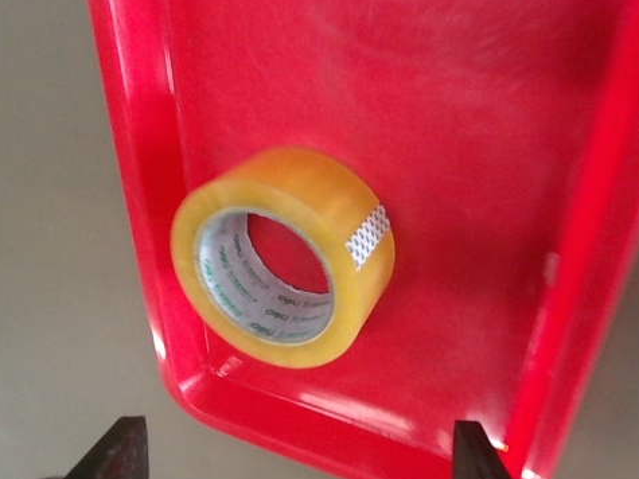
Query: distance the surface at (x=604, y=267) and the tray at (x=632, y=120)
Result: Around 6.4 centimeters.
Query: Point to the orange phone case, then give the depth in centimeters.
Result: Orange phone case not found.
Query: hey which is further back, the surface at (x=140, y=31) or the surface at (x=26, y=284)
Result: The surface at (x=26, y=284).
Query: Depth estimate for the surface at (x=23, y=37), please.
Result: Around 32.9 centimeters.
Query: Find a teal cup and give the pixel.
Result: Not visible.
